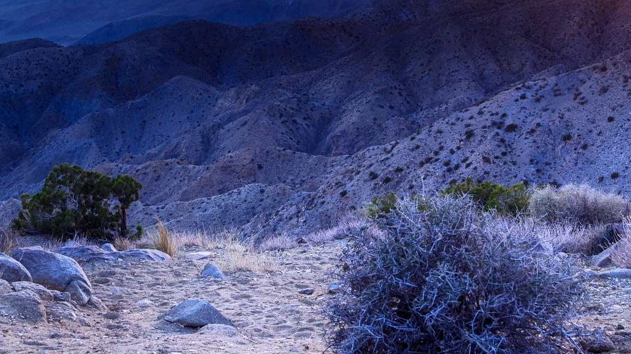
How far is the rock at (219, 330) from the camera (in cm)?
700.6
